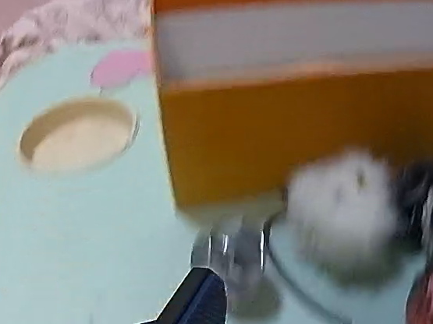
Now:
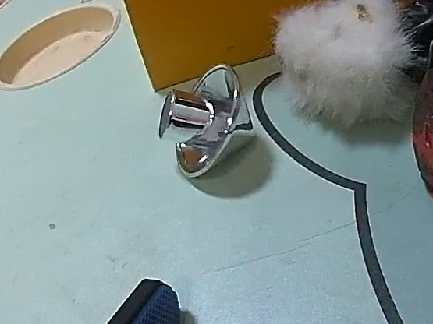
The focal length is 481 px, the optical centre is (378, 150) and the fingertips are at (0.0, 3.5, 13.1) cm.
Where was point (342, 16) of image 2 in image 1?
[343, 179]
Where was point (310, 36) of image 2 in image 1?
[318, 197]
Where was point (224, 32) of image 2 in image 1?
[242, 170]
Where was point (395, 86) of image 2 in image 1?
[381, 250]
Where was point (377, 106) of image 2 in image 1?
[365, 262]
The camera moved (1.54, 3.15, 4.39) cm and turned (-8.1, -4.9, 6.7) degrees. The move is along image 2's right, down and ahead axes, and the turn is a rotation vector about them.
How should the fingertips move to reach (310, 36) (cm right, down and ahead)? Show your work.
Match in image 1: (318, 197)
Lens distortion: small
With the camera's turn undone = (318, 197) rotated by (8.1, 4.9, -6.7) degrees = (361, 133)
Parallax in y = 133 − 36 = 97 px
Pixels from centre = 133 − 150 = -17 px
Depth = (focal length × move down − pixels from centre × move ahead) / parallax = (481 × 3.15 − (-17) × 4.39) / 97 = (1515.15 − (-74.63)) / 97 = 1589.78 / 97 = 16.4 cm
Right of the camera = (x − centre x) × depth / focal length = (310 − 378) × 16.4 / 481 = -2.3 cm
Down from the camera = (y − centre y) × depth / focal length = (36 − 150) × 16.4 / 481 = -3.9 cm
From the fingertips = (right, down, depth) − fingertips = (-2.3, -3.9, 16.4) − (0.0, 3.5, 13.1) = (-2.3, -7.4, 3.3) cm
Between the fingers? no
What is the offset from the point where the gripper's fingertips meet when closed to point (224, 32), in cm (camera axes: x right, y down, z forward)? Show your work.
Match in image 1: (242, 170)
Lens distortion: too large to triangulate
Depth by eye ≈ 17.3 cm
Right of the camera ≈ -5.9 cm
Down from the camera ≈ -4.5 cm
From the fingertips = (right, down, depth) − fingertips = (-5.9, -4.5, 17.3) − (0.0, 3.5, 13.1) = (-5.9, -8.0, 4.2) cm
Between the fingers? no
